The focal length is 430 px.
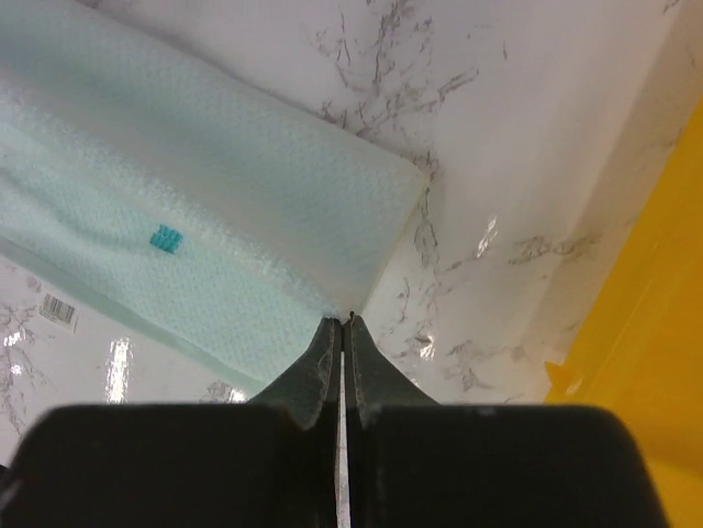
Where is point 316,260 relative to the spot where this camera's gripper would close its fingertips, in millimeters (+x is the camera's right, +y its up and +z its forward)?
(-14, 23, 59)

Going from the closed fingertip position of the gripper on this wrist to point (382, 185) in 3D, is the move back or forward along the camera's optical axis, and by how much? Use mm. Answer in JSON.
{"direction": "forward", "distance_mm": 53}

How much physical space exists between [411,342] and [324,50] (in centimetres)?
15.0

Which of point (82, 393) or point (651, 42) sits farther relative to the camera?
point (82, 393)

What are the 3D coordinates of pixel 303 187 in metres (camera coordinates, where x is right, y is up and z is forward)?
(-0.022, 0.037, 0.207)

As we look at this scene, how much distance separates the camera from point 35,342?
289 millimetres

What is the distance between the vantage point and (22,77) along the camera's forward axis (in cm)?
21.8

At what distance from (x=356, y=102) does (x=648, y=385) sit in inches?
7.24

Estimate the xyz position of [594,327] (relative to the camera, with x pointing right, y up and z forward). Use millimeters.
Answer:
(111, -28, 193)

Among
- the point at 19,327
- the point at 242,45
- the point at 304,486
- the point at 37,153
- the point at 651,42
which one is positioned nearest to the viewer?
the point at 304,486

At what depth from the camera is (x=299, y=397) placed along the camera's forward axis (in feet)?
0.262

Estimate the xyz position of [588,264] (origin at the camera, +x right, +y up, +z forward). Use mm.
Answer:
(110, 0, 197)

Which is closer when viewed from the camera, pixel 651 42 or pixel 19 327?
pixel 651 42

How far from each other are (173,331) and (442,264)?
156mm

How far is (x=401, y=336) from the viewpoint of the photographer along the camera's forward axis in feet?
0.745

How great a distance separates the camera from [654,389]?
0.189m

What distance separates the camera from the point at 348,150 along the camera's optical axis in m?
0.203

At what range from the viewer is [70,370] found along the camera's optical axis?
28.8cm

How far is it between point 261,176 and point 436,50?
0.324ft

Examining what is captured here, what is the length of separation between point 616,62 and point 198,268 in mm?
218

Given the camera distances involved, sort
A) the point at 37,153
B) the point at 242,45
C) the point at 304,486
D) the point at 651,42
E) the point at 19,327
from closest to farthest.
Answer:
the point at 304,486
the point at 651,42
the point at 242,45
the point at 37,153
the point at 19,327

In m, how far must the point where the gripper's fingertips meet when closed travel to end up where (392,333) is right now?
0.084

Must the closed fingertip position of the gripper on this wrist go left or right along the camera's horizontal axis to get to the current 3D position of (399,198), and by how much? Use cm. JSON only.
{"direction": "right", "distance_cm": 2.5}

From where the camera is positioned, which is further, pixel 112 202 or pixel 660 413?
pixel 112 202

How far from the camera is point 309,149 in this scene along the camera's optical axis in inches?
8.08

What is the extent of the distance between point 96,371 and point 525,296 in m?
0.270

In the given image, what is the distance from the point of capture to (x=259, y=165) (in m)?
0.211
